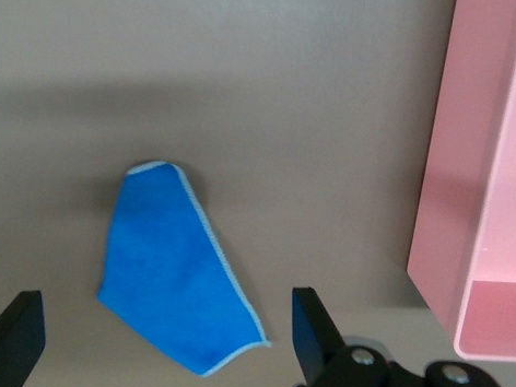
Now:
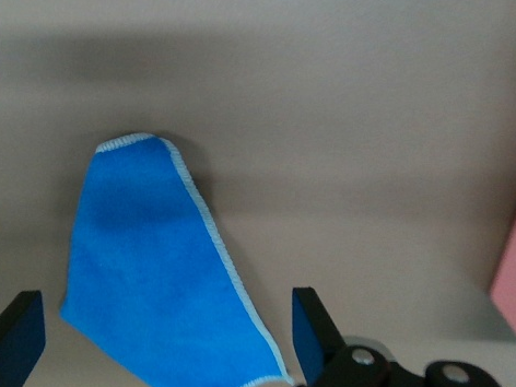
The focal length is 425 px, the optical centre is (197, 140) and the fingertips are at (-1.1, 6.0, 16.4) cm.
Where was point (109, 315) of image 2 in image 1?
[134, 295]
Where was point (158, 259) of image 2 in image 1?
[170, 250]
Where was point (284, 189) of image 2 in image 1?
[259, 199]
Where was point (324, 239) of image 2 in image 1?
[286, 233]
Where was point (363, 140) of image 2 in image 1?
[310, 162]
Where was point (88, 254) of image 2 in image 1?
[119, 248]
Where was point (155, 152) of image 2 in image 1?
[168, 174]
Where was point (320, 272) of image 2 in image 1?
[286, 258]
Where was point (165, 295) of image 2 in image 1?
[175, 277]
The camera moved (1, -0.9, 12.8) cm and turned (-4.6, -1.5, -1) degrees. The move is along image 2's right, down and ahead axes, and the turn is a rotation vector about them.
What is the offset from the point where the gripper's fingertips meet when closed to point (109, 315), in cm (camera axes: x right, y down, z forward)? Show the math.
Match in image 1: (134, 295)
Lens distortion: small
With the camera's turn undone = (134, 295) rotated by (4.6, 1.5, 1) degrees = (144, 256)
Parallax in y = 256 - 315 = -59 px
Pixels from centre = 256 - 140 = 116 px
Depth = (focal length * move down - pixels from centre * move ahead) / parallax = (425 * (-0.9) - 116 * 12.8) / (-59) = (-382.5 - 1484.8) / (-59) = -1867.3 / (-59) = 31.6 cm
Right of the camera = (x - centre x) * depth / focal length = (109 - 197) * 31.6 / 425 = -6.5 cm
Down from the camera = (y - centre y) * depth / focal length = (315 - 140) * 31.6 / 425 = 13.0 cm
Offset = (right, down, depth) - fingertips = (-6.5, 13.0, 31.6) - (-1.1, 6.0, 16.4) = (-5.4, 7.0, 15.2) cm
Between the fingers? no
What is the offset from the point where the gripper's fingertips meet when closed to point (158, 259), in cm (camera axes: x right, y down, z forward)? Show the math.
Match in image 1: (170, 250)
Lens distortion: small
With the camera's turn undone = (170, 250) rotated by (4.6, 1.5, 1) degrees = (180, 214)
Parallax in y = 214 - 259 = -45 px
Pixels from centre = 214 - 140 = 74 px
Depth = (focal length * move down - pixels from centre * move ahead) / parallax = (425 * (-0.9) - 74 * 12.8) / (-45) = (-382.5 - 947.2) / (-45) = -1329.7 / (-45) = 29.5 cm
Right of the camera = (x - centre x) * depth / focal length = (158 - 197) * 29.5 / 425 = -2.7 cm
Down from the camera = (y - centre y) * depth / focal length = (259 - 140) * 29.5 / 425 = 8.3 cm
Offset = (right, down, depth) - fingertips = (-2.7, 8.3, 29.5) - (-1.1, 6.0, 16.4) = (-1.6, 2.3, 13.1) cm
Between the fingers? no
